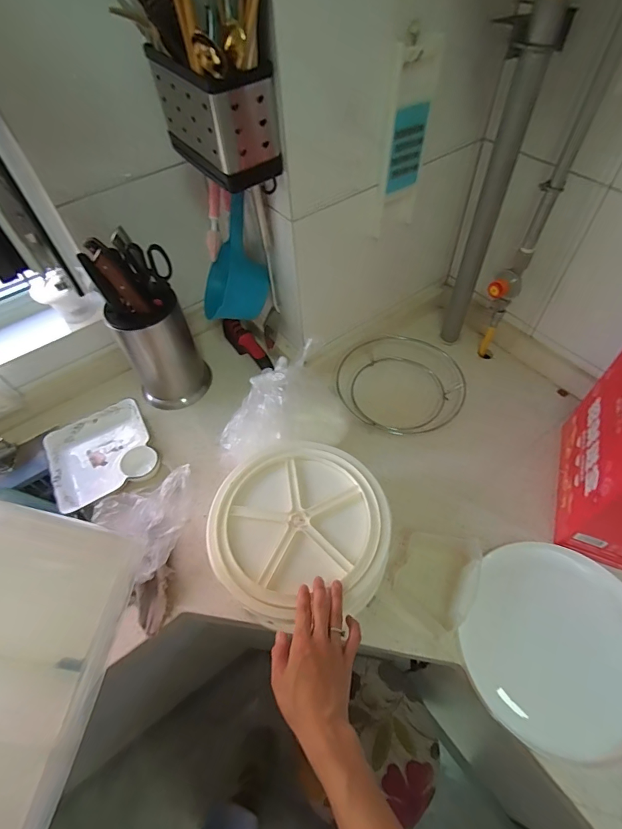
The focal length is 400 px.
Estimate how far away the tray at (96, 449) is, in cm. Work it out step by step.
Opposite edges: (50, 478), (149, 433)
Physical size ≈ 22.1 cm
Apparent size = √((149 − 50)² + (478 − 433)²) = 109 px
Distance = focal length × physical size / apparent size = 400 × 22.1 / 109 = 81.1 cm
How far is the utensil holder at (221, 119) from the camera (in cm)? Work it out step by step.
Opposite edges: (144, 45), (280, 175)
Physical size ≈ 25.8 cm
Apparent size = √((280 − 144)² + (175 − 45)²) = 188 px
Distance = focal length × physical size / apparent size = 400 × 25.8 / 188 = 54.9 cm
